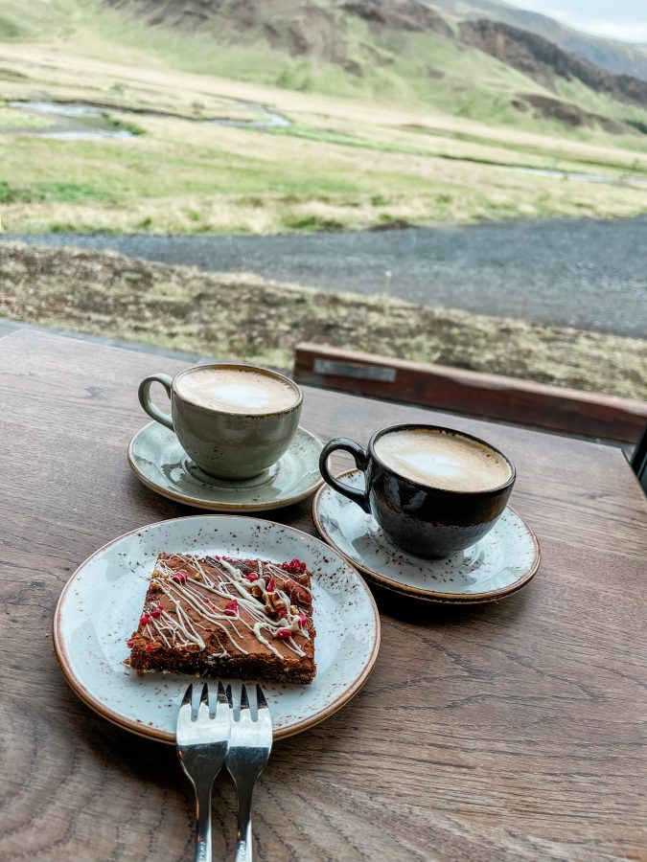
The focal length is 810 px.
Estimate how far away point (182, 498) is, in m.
0.63
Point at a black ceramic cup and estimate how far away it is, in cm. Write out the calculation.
Location: (421, 501)
Edge pixels: (319, 465), (496, 520)
Size in the image = √((496 − 319)² + (520 − 465)²) = 185 px
Actual size ≈ 12.8 cm
Distance = focal length × actual size ÷ size in the image = 810 × 12.8 ÷ 185 = 56.0 cm
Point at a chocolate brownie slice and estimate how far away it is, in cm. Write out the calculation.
Location: (227, 619)
Edge pixels: (141, 617), (313, 624)
Size in the image = √((313 − 141)² + (624 − 617)²) = 172 px
Actual size ≈ 10.6 cm
Distance = focal length × actual size ÷ size in the image = 810 × 10.6 ÷ 172 = 49.9 cm
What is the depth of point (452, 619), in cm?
56.0
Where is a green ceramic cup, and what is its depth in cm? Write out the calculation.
Location: (228, 417)
Edge pixels: (140, 397), (295, 430)
Size in the image = √((295 − 140)² + (430 − 397)²) = 158 px
Actual size ≈ 12.7 cm
Distance = focal length × actual size ÷ size in the image = 810 × 12.7 ÷ 158 = 65.1 cm
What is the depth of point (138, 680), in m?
0.46
